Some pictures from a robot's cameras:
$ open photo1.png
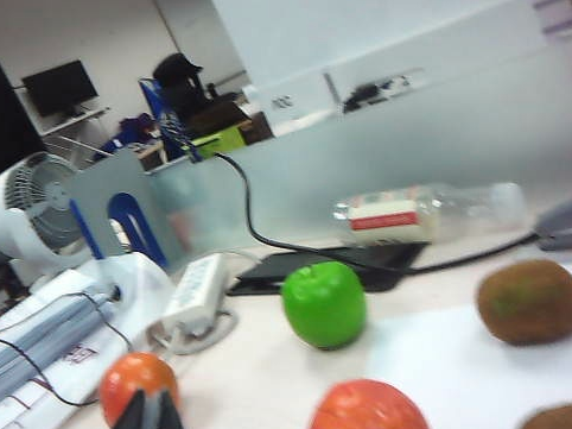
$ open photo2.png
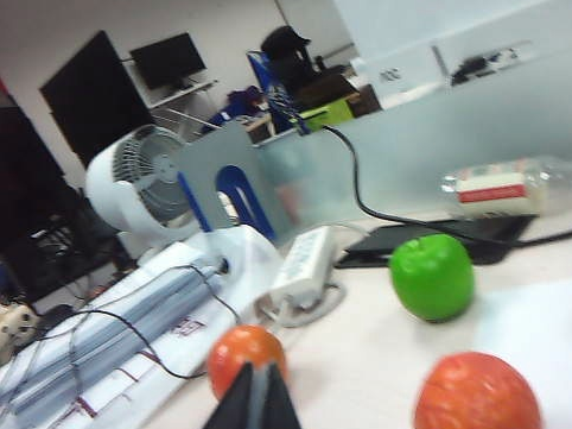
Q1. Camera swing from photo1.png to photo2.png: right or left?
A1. left

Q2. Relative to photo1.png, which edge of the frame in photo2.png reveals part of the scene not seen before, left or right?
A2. left

